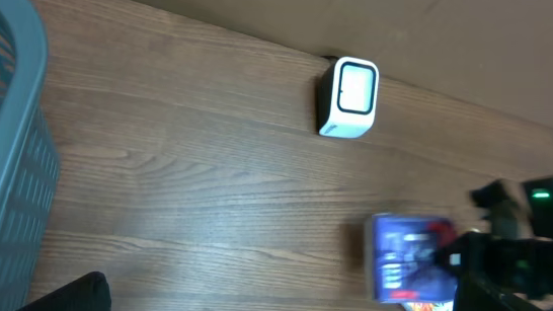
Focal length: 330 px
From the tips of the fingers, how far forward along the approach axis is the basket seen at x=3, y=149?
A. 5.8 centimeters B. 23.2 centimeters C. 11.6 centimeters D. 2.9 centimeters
C
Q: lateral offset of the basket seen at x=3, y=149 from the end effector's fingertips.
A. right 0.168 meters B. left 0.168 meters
B
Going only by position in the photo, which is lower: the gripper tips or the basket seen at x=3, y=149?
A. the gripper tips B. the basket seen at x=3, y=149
A
